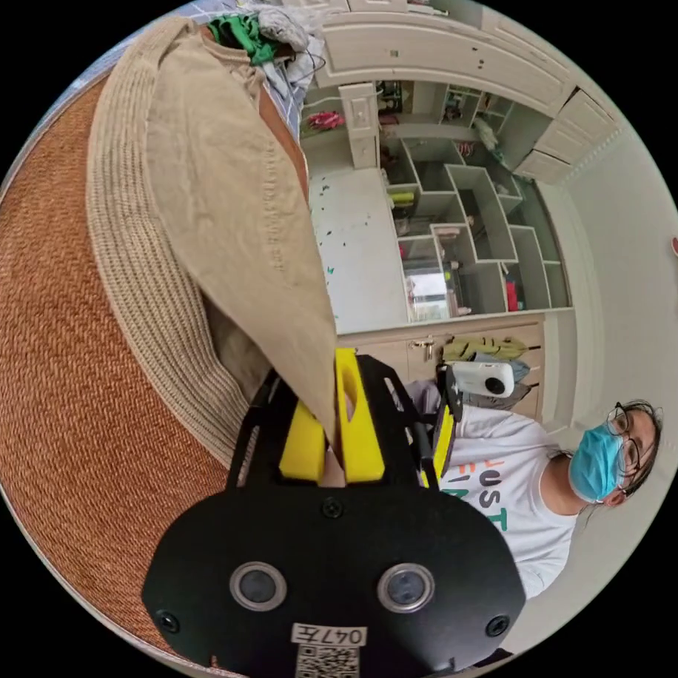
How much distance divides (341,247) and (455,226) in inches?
54.10

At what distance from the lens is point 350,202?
2.112m

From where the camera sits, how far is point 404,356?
229.1cm

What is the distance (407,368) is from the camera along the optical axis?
2.300 meters

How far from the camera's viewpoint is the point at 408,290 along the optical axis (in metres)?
2.213

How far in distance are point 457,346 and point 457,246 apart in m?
1.220

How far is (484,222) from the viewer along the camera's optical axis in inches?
89.96

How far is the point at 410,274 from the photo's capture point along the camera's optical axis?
2.200 m

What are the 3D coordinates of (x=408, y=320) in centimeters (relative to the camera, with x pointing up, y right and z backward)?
(19.4, 74.0, -214.1)

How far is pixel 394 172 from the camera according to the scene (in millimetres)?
2304

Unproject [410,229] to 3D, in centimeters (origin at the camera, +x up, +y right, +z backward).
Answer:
(139.5, 91.2, -238.2)

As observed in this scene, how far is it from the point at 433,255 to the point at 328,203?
134.6 centimetres

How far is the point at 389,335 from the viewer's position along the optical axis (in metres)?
2.291

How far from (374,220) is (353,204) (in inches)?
12.52

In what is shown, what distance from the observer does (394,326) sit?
2.151m

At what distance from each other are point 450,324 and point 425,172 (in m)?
2.271

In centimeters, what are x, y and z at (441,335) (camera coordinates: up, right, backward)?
(4.3, 115.4, -219.3)

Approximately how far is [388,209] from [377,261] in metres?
0.656
